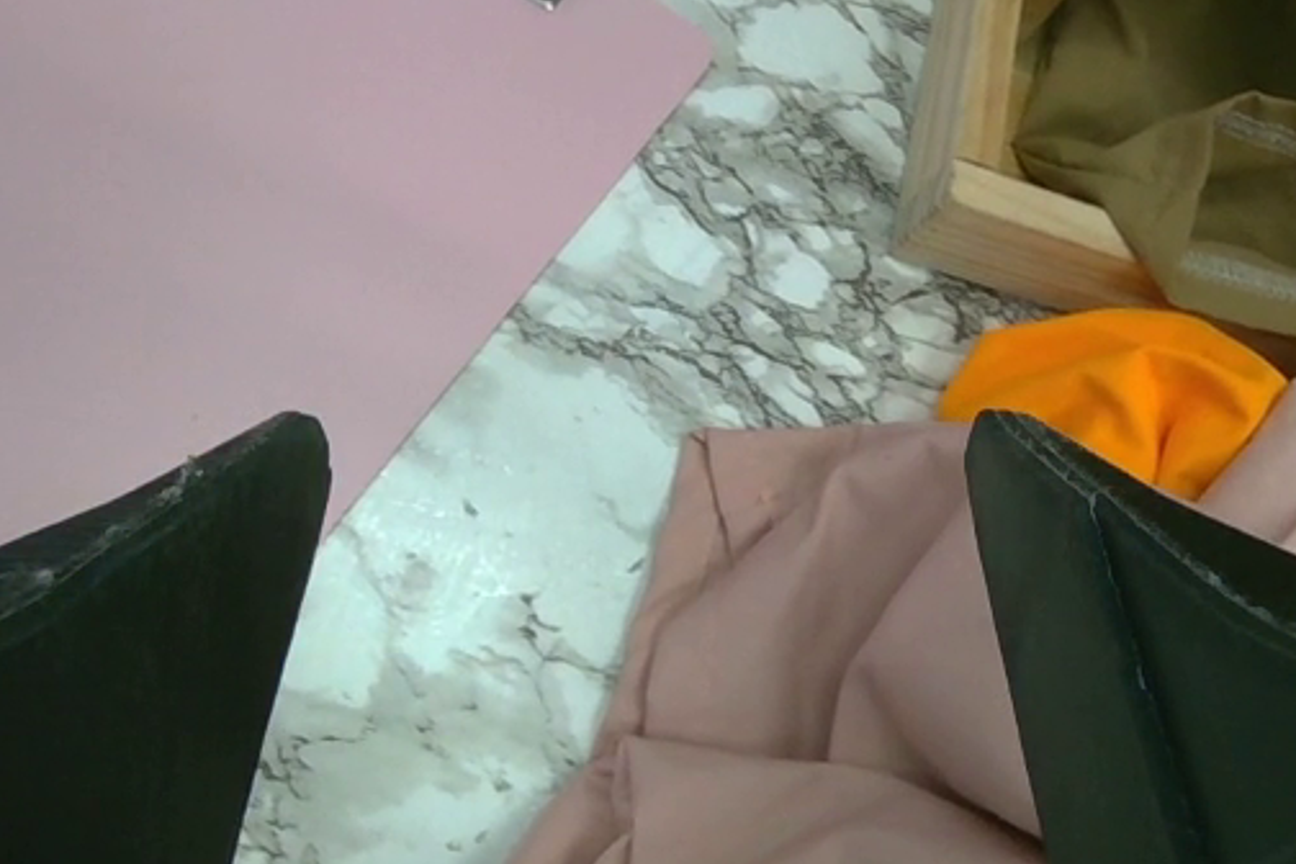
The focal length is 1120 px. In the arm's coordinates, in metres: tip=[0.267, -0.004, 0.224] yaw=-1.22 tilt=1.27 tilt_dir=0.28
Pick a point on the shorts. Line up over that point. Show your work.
Shorts: pixel (842, 698)
Spot straight below the gripper: (515, 612)
Offset right in the image ≈ 0.092 m
Offset up in the image ≈ -0.026 m
Image right, in the arm's axes = (cos(yaw), sin(yaw)) = (cos(-1.22), sin(-1.22)) = (0.344, -0.939)
Image up, in the arm's axes = (-sin(yaw), cos(yaw)) = (0.939, 0.344)
Move = offset right * image right + offset up * image up = 0.092 * (0.344, -0.939) + (-0.026) * (0.939, 0.344) = (0.007, -0.095) m
Goal = tip + move = (0.267, -0.004) + (0.007, -0.095) = (0.274, -0.099) m
Distance to move = sqrt(0.007^2 + (-0.095)^2) = 0.095 m
Already lined up (within 0.02 m)? 0.095 >= 0.02, so no
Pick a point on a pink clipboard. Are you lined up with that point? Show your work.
Pink clipboard: pixel (122, 153)
Spot straight below the gripper: (515, 612)
Offset right in the image ≈ -0.135 m
Offset up in the image ≈ 0.139 m
Image right, in the arm's axes = (cos(yaw), sin(yaw)) = (cos(-1.22), sin(-1.22)) = (0.344, -0.939)
Image up, in the arm's axes = (-sin(yaw), cos(yaw)) = (0.939, 0.344)
Move = offset right * image right + offset up * image up = -0.135 * (0.344, -0.939) + 0.139 * (0.939, 0.344) = (0.084, 0.175) m
Goal = tip + move = (0.267, -0.004) + (0.084, 0.175) = (0.351, 0.171) m
Distance to move = sqrt(0.084^2 + 0.175^2) = 0.194 m
Lined up (within 0.02 m)? 0.194 >= 0.02, so no
